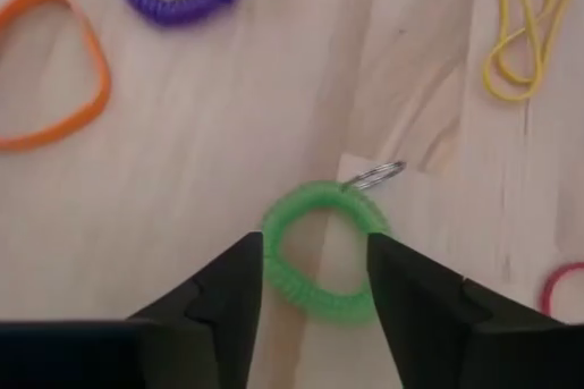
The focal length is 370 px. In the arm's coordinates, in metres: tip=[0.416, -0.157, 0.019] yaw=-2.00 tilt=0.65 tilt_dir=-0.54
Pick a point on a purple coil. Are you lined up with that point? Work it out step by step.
Purple coil: pixel (176, 10)
Spot straight below the gripper: (306, 261)
Offset right in the picture ≈ -0.053 m
Offset up in the picture ≈ 0.096 m
Picture right, in the arm's axes = (cos(yaw), sin(yaw)) = (cos(-2.00), sin(-2.00)) = (-0.416, -0.909)
Picture up, in the arm's axes = (-sin(yaw), cos(yaw)) = (0.909, -0.416)
Move = offset right × picture right + offset up × picture up = -0.053 × (-0.416, -0.909) + 0.096 × (0.909, -0.416) = (0.109, 0.008) m
Target = tip + move = (0.416, -0.157) + (0.109, 0.008) = (0.525, -0.149) m
Distance to move = √(0.109² + 0.008²) = 0.109 m
Lined up (within 0.02 m)? 0.109 ≥ 0.02, so no
